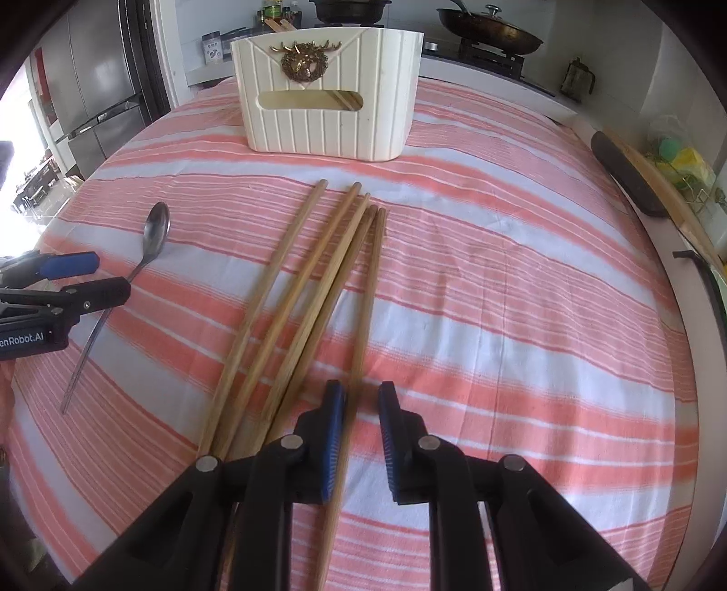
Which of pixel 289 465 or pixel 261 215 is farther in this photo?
pixel 261 215

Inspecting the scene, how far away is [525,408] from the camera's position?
0.122 meters

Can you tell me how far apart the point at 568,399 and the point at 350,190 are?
0.204m

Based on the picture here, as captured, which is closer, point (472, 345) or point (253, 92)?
point (472, 345)

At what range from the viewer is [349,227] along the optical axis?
0.176 m

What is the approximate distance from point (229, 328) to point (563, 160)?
457 mm

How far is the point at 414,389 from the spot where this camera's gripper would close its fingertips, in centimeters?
2.5

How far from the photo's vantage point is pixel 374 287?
155mm

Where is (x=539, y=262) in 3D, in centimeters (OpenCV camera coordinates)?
(13.3, -3.8, 17.2)

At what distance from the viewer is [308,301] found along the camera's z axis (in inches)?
5.87

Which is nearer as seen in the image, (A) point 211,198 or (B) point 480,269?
(B) point 480,269

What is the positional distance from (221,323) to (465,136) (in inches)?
12.53

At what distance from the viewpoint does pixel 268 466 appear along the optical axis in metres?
0.060

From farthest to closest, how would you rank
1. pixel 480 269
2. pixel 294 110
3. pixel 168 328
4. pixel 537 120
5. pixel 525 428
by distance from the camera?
pixel 537 120, pixel 294 110, pixel 480 269, pixel 168 328, pixel 525 428

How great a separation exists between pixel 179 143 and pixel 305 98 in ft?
0.704

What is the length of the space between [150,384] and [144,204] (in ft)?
0.638

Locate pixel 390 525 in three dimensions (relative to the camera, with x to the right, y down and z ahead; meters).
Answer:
(0.014, 0.093, 0.097)

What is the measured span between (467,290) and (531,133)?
0.385 metres

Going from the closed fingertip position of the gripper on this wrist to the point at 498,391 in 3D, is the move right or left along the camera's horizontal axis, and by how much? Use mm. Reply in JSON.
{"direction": "right", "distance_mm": 71}

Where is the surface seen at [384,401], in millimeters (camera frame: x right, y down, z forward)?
(10, 34, 105)

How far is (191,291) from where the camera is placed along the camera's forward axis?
0.152 metres

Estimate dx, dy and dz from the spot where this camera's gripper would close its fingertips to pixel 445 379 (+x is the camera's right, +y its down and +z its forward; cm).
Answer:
(4.2, -0.4, 0.3)

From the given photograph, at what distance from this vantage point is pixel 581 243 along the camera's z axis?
0.188 m

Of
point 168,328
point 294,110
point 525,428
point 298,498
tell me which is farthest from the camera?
point 294,110

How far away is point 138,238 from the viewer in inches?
6.96

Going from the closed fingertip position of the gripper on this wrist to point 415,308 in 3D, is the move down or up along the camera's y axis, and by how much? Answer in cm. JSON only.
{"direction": "up", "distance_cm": 4.0}

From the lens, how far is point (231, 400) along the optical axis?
12.1cm
